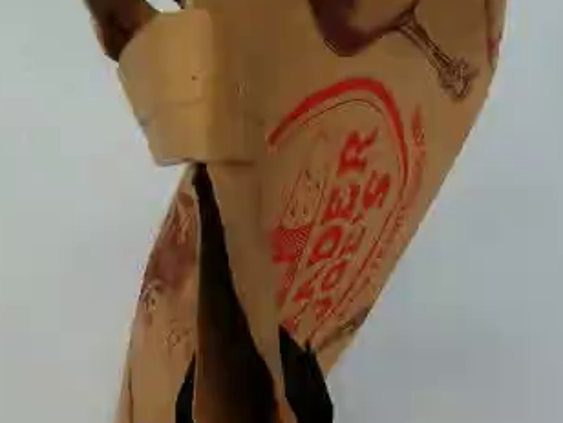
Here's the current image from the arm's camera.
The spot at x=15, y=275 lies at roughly 65.8cm from the camera.
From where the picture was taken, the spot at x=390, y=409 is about 72.3cm away.
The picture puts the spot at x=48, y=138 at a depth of 64.4cm.
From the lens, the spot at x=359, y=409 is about 71.9cm away.
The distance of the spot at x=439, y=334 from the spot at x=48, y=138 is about 68.7cm.
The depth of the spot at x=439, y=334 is 71.6cm.
